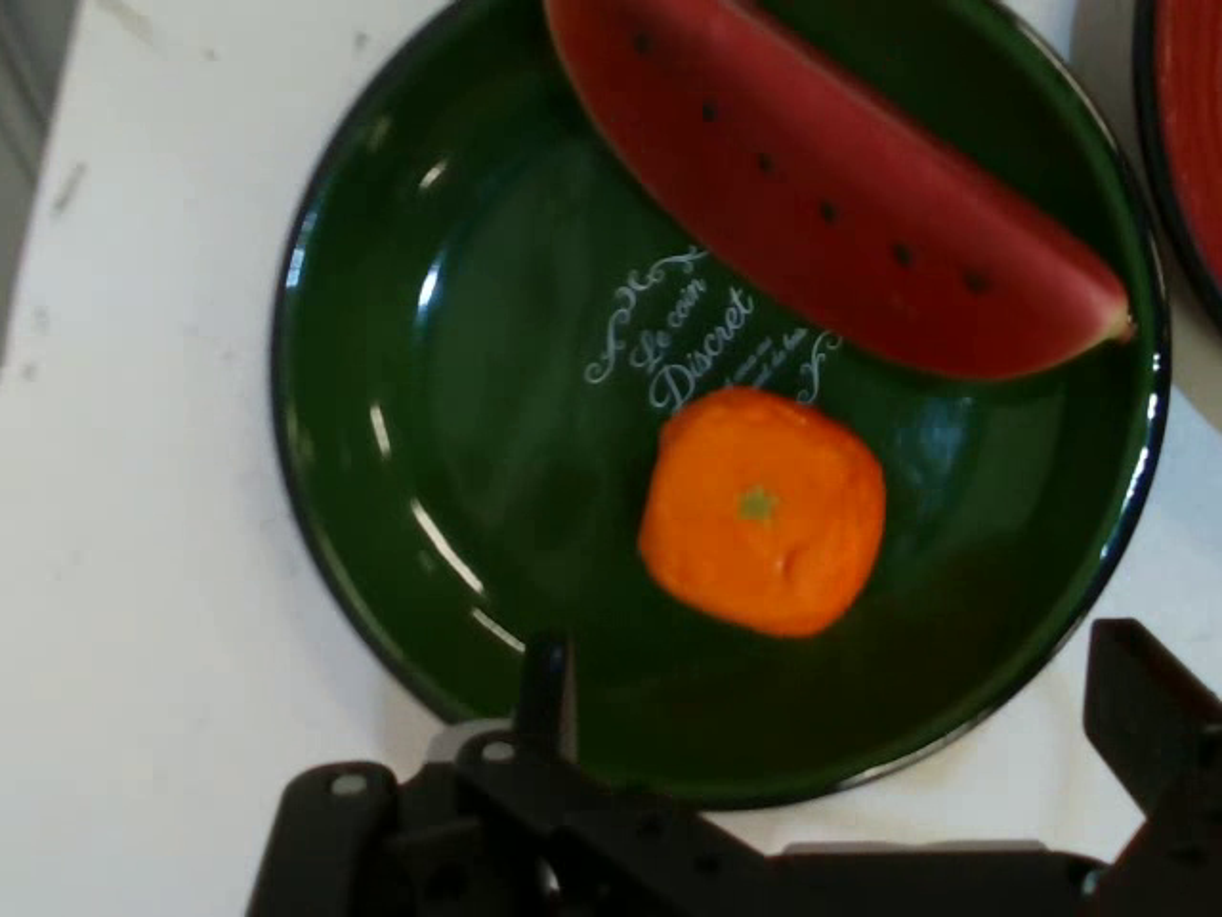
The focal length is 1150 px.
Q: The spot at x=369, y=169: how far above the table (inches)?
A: 1.0 inches
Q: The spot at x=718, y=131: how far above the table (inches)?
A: 2.1 inches
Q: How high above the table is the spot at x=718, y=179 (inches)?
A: 1.5 inches
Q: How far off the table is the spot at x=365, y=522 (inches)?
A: 0.7 inches
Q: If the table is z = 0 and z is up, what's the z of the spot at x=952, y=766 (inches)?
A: 0.0 inches
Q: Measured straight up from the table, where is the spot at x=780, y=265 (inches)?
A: 1.0 inches
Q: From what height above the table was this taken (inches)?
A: 12.6 inches
